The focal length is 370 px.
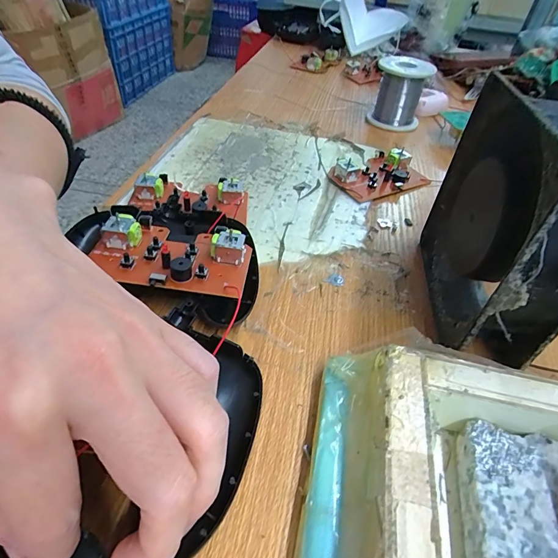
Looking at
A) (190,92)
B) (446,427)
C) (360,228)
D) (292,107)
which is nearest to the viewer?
(446,427)

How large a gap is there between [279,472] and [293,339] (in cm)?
7.2

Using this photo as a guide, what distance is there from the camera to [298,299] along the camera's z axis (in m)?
0.238

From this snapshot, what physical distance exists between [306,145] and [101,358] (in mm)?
343

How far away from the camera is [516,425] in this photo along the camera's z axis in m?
0.158

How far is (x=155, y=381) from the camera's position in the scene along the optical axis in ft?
0.366

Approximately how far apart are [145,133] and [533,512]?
2.275m

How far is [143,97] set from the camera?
235.9 cm

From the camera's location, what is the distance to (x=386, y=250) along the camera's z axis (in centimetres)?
28.0

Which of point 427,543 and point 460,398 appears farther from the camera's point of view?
point 460,398

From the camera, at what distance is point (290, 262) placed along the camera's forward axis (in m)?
0.260

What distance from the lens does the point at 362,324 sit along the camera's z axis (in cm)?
22.7

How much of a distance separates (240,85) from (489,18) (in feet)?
2.999

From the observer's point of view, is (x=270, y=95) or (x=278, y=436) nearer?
(x=278, y=436)

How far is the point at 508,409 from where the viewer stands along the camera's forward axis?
152 mm

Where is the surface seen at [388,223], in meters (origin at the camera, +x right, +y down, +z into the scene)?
(0.089, -0.046, 0.304)

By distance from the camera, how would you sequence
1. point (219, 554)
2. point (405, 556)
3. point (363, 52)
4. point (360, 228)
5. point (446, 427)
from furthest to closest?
point (363, 52), point (360, 228), point (446, 427), point (219, 554), point (405, 556)

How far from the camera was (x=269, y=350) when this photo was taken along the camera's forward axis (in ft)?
0.684

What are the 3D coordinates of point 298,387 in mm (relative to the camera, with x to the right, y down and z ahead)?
(10, 57, 195)

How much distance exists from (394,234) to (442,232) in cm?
4.1

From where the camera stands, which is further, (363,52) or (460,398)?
(363,52)

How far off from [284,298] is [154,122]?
7.298ft

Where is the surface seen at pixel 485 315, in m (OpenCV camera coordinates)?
(0.097, 0.017, 0.175)
